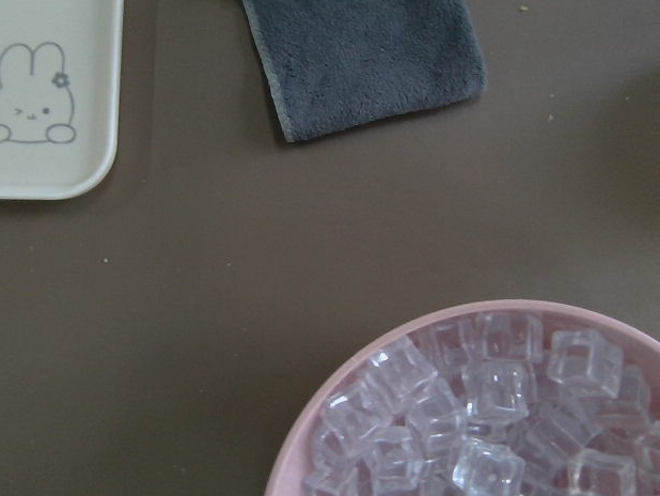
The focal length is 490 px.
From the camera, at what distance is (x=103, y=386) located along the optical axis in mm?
297

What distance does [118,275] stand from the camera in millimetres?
299

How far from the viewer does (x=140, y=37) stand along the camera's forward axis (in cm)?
30.4

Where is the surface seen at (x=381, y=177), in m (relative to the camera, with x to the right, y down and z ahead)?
(0.031, -0.042, 0.297)

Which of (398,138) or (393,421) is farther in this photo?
(398,138)

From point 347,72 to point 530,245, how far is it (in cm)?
14.8

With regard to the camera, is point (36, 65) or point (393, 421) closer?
point (393, 421)

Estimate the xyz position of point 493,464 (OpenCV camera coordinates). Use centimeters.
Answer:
(8.0, 10.5, 24.0)

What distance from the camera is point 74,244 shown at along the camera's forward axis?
0.300 meters

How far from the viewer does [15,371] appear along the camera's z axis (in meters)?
0.298

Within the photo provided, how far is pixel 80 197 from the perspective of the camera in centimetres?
30.1

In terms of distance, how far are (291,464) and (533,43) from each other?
10.68 inches

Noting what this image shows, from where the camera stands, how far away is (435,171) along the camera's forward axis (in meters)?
0.296

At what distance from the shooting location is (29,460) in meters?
0.296

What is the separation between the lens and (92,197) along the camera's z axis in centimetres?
30.1

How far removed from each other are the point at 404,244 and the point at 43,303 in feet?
0.728

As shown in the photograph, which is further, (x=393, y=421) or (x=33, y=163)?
(x=33, y=163)

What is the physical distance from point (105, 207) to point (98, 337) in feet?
0.257

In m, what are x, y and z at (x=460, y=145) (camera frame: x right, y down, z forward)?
(0.078, -0.061, 0.296)

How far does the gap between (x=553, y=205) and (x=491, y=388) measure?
0.415ft
